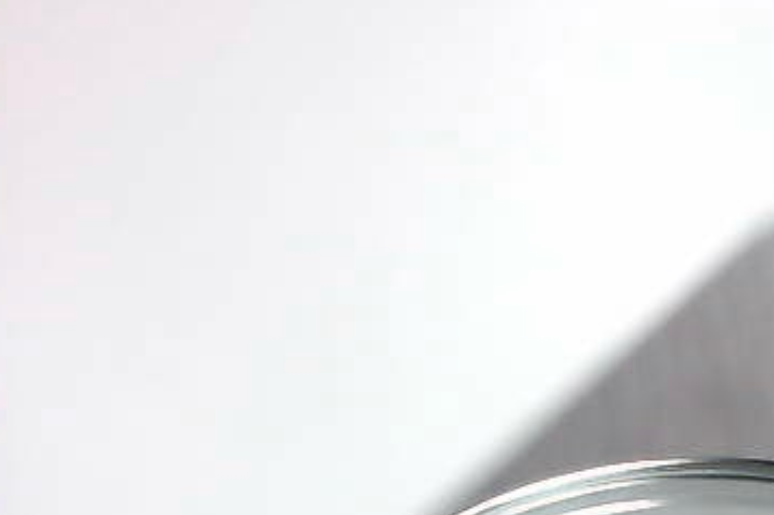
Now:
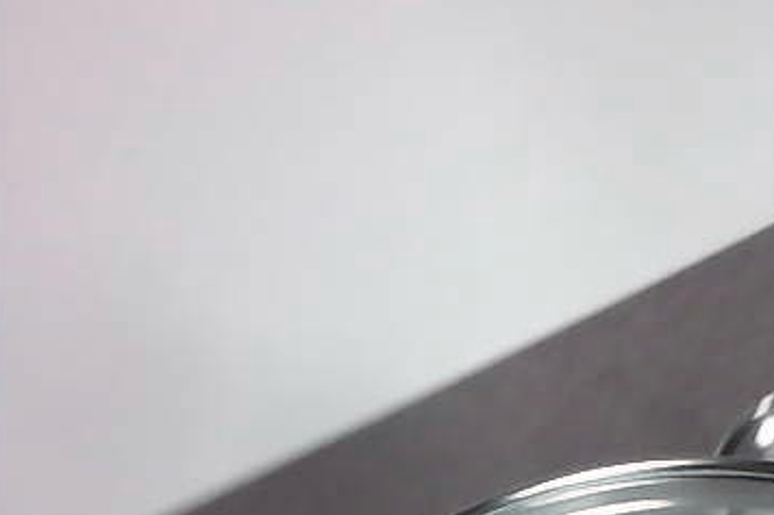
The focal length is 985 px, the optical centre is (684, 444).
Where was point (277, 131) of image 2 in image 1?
out of view
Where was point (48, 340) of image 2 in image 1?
out of view
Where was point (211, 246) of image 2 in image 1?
out of view
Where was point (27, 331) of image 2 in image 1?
out of view
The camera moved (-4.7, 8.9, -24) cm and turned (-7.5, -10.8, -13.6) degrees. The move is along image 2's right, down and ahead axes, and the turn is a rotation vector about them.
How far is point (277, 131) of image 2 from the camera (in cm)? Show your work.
Same point in image 1: out of view, so can't triangulate
Depth by eye: about 60.5 cm
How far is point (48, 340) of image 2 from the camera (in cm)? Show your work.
Same point in image 1: out of view, so can't triangulate
Depth by eye: about 58.1 cm
